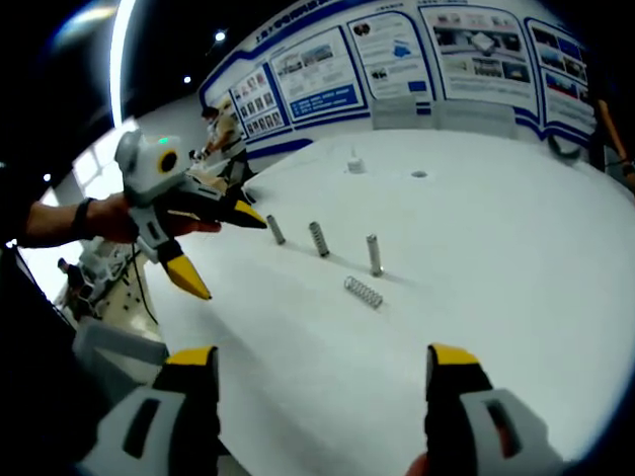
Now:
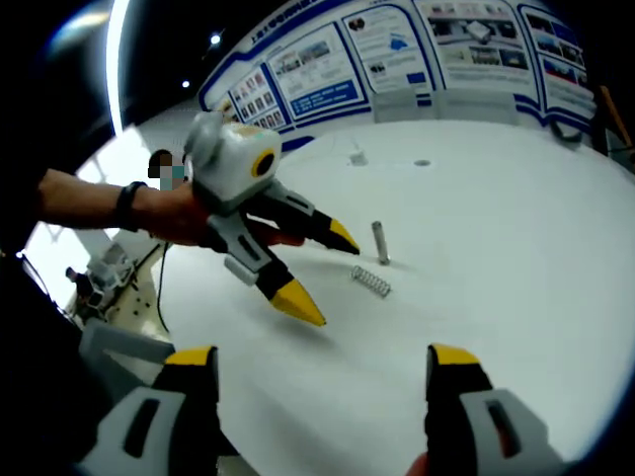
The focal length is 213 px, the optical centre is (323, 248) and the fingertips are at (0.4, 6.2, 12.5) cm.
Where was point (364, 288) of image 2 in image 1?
[356, 298]
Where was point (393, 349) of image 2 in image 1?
[387, 358]
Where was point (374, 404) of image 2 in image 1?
[368, 409]
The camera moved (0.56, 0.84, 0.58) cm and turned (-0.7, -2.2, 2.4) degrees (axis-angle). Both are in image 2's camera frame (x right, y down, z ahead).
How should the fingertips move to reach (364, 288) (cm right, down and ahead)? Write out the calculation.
Same point in image 1: (356, 298)
Lens distortion: small
Without the rotation = (356, 298) rotated by (0.7, 2.2, -2.4) degrees = (366, 294)
Shift in y = 294 - 288 = 6 px, too small to triangulate
Depth ~ 23.9 cm
Right of the camera = (x - centre x) * depth / focal length = (364 - 323) * 23.9 / 213 = 4.6 cm
Down from the camera = (y - centre y) * depth / focal length = (288 - 248) * 23.9 / 213 = 4.5 cm
Offset = (right, down, depth) - fingertips = (4.6, 4.5, 23.9) - (0.4, 6.2, 12.5) = (4.2, -1.7, 11.4) cm
Between the fingers? no
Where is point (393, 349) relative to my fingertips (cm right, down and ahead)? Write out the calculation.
Same point in image 1: (387, 358)
Lens distortion: too large to triangulate
Depth ~ 17.2 cm
Right of the camera ~ 6.4 cm
Down from the camera ~ 9.3 cm
Offset = (right, down, depth) - fingertips = (6.4, 9.3, 17.2) - (0.4, 6.2, 12.5) = (6.0, 3.1, 4.7) cm
Between the fingers? no
